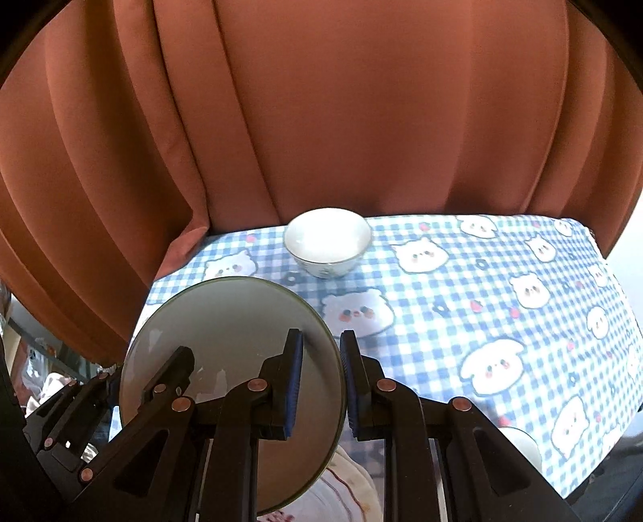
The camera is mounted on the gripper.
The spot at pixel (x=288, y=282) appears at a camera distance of 392 millimetres.
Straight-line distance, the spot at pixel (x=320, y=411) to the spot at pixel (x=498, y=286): 404 millimetres.
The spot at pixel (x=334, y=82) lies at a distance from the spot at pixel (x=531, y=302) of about 482 millimetres.
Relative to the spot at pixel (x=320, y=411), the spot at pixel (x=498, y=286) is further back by 255 millimetres.
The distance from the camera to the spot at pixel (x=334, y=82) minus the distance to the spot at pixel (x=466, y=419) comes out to 217 millimetres.
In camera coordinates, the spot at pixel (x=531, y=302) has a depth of 319 millimetres.
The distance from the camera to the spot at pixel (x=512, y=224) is 444 millimetres.
